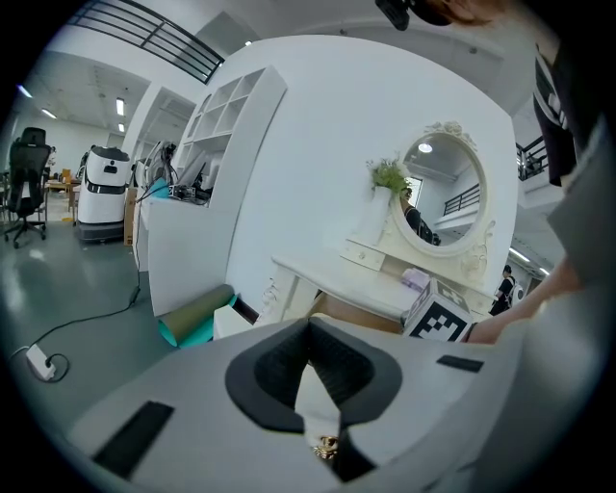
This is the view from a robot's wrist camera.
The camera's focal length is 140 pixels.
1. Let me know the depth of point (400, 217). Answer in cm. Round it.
58 cm
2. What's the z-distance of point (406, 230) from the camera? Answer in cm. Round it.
57 cm
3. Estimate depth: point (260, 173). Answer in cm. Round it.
93 cm
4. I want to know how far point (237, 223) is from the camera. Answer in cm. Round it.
103 cm
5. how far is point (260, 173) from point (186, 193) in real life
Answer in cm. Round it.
50 cm
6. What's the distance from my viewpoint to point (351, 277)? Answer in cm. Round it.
37 cm
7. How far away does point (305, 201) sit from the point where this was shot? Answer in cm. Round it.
79 cm
